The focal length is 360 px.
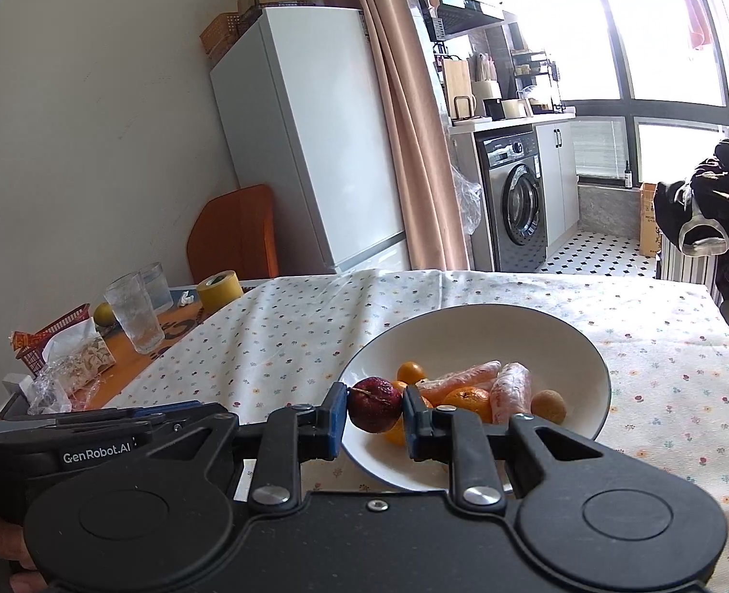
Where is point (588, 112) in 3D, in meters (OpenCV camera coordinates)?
(1.610, -1.351, 1.979)

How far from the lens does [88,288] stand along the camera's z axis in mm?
1043

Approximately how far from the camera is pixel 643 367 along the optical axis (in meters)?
0.235

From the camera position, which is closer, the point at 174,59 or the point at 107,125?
the point at 107,125

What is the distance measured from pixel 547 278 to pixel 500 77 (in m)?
2.579

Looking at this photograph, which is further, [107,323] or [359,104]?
[359,104]

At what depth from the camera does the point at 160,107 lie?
43.00 inches

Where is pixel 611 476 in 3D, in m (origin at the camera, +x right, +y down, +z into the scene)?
(0.048, 0.035, 0.051)

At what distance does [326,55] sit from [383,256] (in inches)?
27.91

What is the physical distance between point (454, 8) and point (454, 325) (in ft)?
5.987

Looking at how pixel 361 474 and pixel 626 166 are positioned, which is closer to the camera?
pixel 361 474

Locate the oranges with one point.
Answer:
(468, 401)

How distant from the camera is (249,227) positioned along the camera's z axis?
3.814 ft

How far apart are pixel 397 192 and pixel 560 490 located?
1.242m

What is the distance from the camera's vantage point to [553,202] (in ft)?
6.514

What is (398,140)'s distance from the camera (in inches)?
44.94

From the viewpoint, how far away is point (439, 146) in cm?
120.0

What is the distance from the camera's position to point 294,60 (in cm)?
87.9
